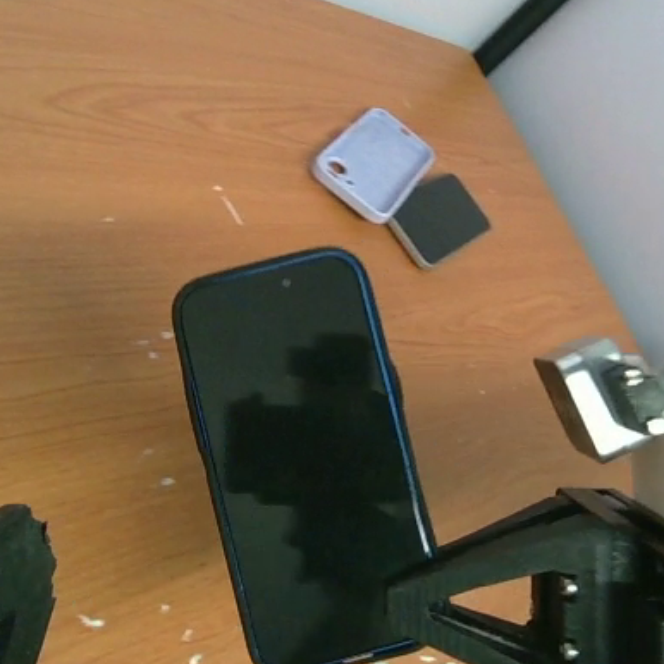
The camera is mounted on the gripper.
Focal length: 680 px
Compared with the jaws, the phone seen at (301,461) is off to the left.
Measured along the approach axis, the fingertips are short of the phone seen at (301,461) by 0.128 metres.
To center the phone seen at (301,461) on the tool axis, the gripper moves 0.023 metres left and 0.086 metres down.
